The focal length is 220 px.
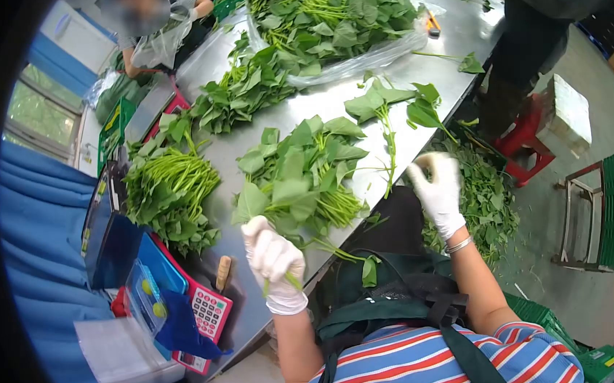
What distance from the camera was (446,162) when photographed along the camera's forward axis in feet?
1.049

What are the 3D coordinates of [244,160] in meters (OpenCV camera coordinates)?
(-0.142, -0.069, 0.483)

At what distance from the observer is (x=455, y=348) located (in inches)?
5.98

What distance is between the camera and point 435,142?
3.111 ft

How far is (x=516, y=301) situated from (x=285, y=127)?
127.9cm

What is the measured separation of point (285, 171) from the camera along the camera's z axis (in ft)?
1.221

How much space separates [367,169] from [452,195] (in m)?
0.184

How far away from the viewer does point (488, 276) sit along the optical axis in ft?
0.844

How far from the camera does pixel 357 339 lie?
0.252 m

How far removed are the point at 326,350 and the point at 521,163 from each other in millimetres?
1516

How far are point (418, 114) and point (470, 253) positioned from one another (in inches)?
11.97

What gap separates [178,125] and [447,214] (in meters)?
0.713

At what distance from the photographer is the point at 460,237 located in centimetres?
28.9

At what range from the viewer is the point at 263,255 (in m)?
0.255

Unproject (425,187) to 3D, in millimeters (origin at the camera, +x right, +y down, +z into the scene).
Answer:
(186, -7, 317)

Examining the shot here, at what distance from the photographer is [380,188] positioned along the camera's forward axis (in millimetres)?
422

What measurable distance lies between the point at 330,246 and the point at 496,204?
0.895m

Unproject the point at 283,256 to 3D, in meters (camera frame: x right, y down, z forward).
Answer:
(-0.029, 0.079, 0.263)
